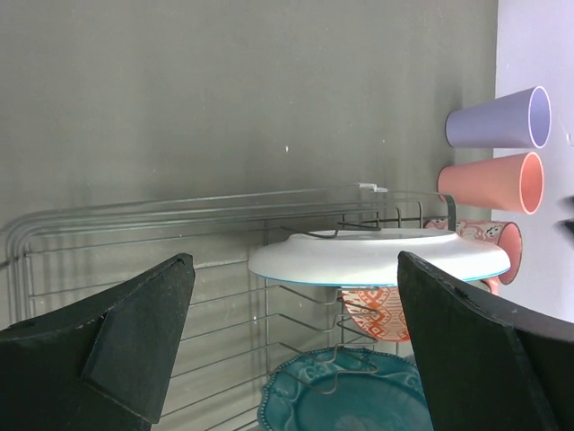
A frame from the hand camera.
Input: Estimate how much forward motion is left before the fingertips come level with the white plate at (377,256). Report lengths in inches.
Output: 1.4 in
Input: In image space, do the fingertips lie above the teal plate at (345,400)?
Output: yep
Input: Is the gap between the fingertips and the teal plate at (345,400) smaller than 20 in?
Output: yep
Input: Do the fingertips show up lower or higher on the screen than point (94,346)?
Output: higher
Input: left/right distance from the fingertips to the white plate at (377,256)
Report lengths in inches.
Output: right by 2.0 in
